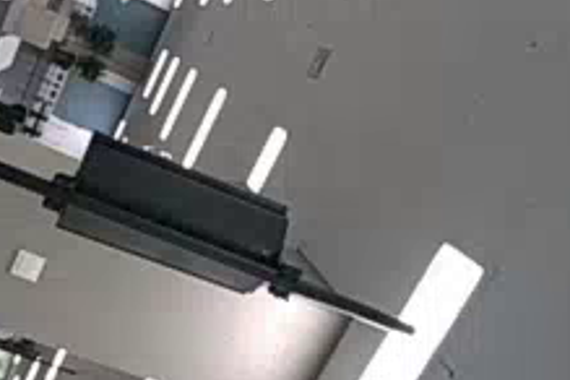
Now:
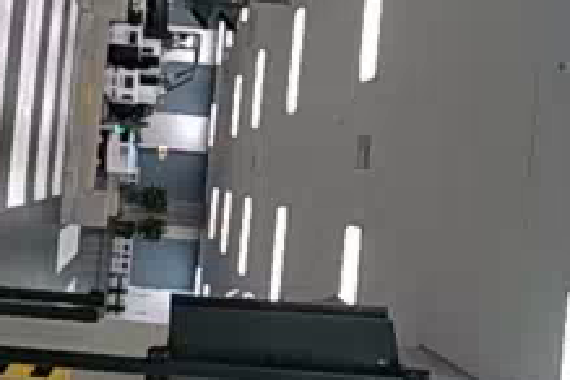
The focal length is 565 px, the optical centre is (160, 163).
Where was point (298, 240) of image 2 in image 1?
[225, 124]
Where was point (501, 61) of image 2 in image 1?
[483, 19]
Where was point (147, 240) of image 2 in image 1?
[82, 77]
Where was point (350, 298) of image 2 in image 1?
[256, 188]
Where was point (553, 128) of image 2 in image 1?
[498, 99]
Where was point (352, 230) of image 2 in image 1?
[279, 131]
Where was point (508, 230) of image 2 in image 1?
[417, 177]
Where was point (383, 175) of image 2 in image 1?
[328, 91]
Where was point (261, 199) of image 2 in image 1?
[206, 75]
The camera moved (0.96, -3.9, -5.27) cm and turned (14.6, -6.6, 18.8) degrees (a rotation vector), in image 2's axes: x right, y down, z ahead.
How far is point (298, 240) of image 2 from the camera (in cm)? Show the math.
Match in image 1: (225, 124)
Lens distortion: small
Corrected for the turn = (225, 124) rotated by (-14.6, 6.6, -18.8) degrees = (300, 237)
Shift in y = 237 − 240 = -3 px, too small to triangulate
Depth ≈ 571.5 cm
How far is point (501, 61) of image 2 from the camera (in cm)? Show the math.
Match in image 1: (483, 19)
Lens distortion: small
Corrected for the turn = (483, 19) rotated by (-14.6, 6.6, -18.8) degrees = (510, 52)
Shift in x = 510 − 501 = 9 px, too small to triangulate
Depth ≈ 265.9 cm
